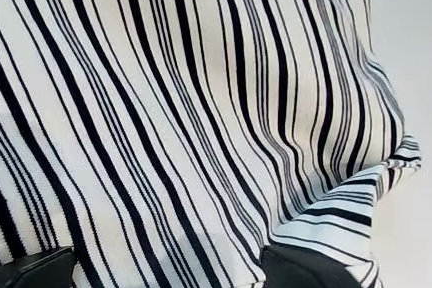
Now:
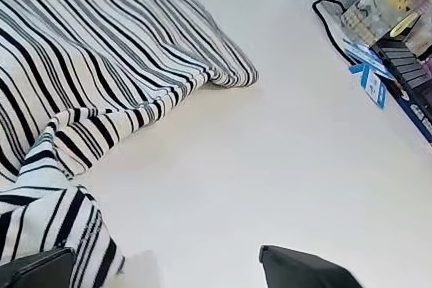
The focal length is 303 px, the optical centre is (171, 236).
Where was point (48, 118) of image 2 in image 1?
moved
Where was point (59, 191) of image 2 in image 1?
moved
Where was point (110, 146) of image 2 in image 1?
moved
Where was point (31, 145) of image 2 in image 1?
moved
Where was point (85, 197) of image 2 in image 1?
moved
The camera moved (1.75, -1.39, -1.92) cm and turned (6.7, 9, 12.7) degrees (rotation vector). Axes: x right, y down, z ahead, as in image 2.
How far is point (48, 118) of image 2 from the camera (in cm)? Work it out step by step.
Match in image 1: it moved, so can't triangulate
Depth ≈ 16.0 cm
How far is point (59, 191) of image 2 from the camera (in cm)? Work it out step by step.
Match in image 1: it moved, so can't triangulate
Depth ≈ 12.2 cm
